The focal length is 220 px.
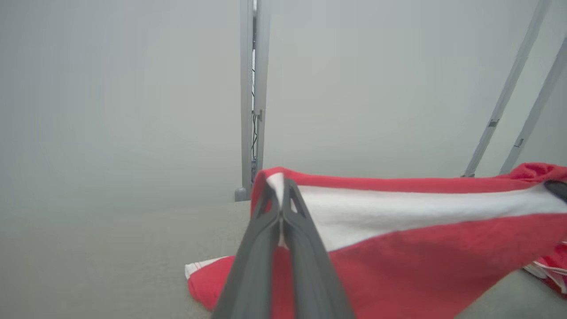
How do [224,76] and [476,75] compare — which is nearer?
[224,76]

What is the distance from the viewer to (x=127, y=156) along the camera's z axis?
1.971 ft

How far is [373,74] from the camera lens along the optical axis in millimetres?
704

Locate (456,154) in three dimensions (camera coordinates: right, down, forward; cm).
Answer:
(79.0, -6.0, 95.6)

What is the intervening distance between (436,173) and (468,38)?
21.29 inches

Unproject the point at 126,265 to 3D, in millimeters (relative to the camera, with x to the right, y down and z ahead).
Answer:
(-217, 136, 294)

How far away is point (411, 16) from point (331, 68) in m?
0.302

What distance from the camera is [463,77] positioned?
791 millimetres

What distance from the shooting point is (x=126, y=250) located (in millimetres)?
319

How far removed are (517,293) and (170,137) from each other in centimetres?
78.7

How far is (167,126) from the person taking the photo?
0.598 meters

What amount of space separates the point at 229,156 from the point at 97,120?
13.80 inches

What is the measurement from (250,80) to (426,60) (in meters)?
0.609

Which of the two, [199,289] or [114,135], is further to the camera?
[114,135]

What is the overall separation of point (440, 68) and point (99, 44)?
40.36 inches

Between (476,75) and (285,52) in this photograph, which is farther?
(476,75)

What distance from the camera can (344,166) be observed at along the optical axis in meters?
0.834

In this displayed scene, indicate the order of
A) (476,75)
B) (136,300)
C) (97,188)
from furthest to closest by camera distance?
(476,75)
(97,188)
(136,300)

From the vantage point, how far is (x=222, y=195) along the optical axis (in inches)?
29.06

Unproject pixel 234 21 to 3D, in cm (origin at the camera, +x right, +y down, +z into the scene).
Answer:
(-12.1, -37.1, 54.0)

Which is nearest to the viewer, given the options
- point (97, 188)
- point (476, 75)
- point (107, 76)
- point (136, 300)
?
point (136, 300)

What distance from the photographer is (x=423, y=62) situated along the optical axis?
0.728 metres

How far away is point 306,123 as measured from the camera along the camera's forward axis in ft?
2.363
